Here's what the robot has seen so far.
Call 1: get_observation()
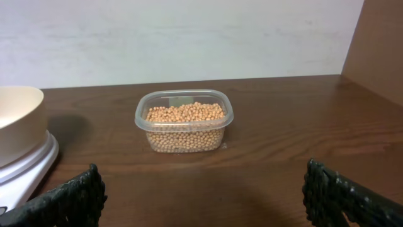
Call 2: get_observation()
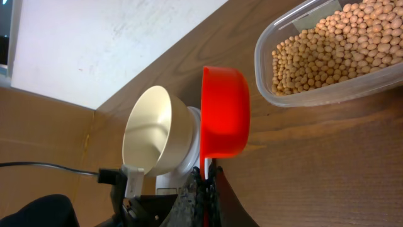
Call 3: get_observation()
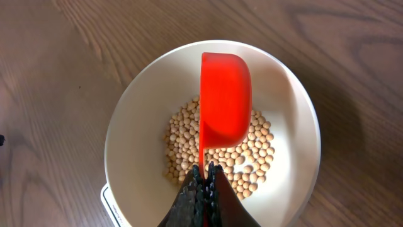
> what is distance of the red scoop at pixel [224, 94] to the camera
Around 4.0 inches
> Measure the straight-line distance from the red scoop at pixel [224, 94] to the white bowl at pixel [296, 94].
Around 2.8 inches
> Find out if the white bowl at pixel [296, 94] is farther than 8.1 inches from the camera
No
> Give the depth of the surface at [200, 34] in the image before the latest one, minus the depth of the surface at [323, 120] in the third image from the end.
3.0 inches
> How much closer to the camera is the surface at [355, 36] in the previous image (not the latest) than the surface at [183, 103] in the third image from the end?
7.8 inches
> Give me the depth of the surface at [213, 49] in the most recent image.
Around 7.2 inches
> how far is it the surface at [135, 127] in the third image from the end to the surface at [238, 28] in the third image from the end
Around 14.9 inches
